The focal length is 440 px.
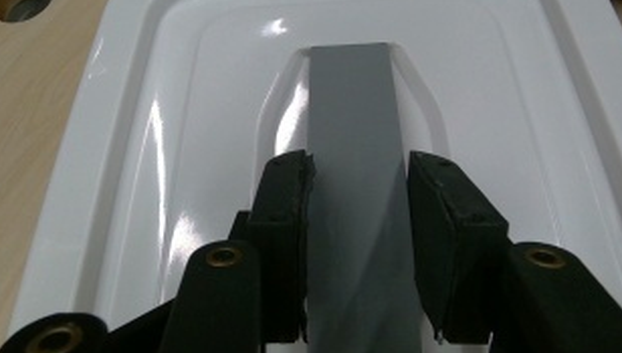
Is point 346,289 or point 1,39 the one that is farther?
point 1,39

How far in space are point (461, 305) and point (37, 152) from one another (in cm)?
29.9

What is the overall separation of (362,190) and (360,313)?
0.027 meters

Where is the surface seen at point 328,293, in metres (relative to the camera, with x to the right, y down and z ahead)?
(0.004, 0.024, 0.089)

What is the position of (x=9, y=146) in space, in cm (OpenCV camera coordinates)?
(-20.0, -2.0, 29.3)

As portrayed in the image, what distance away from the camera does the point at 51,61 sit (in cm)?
31.9

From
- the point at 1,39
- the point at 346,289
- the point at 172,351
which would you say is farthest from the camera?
the point at 1,39

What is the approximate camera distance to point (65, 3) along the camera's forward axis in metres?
0.341

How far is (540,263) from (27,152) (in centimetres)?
31.5

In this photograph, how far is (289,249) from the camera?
0.246 feet

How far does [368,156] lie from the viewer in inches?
4.03

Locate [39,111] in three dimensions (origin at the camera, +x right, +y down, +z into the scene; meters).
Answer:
(-0.186, -0.044, 0.302)

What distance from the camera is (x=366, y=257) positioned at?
3.63 inches

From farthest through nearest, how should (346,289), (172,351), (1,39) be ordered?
1. (1,39)
2. (346,289)
3. (172,351)

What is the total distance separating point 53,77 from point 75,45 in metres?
0.029

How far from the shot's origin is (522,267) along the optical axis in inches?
2.60

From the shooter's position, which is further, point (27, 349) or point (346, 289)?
point (346, 289)

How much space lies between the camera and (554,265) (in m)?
0.067

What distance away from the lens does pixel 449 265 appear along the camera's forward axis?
7.5cm

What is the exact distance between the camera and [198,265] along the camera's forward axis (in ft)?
0.223

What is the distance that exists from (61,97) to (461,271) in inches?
12.29

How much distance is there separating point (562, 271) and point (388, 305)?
0.034m
